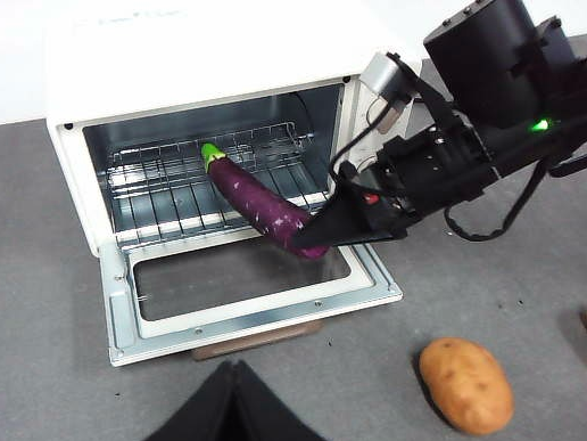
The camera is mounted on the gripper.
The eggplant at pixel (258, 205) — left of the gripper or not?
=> nope
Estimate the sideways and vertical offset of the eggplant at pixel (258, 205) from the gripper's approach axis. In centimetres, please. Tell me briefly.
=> Go 2.4 cm to the right and 4.3 cm down.
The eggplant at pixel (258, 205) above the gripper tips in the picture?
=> Yep.
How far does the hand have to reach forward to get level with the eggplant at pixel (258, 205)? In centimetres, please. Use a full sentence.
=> Along where the gripper points, the separation between its tips and the eggplant at pixel (258, 205) is 39.3 cm.
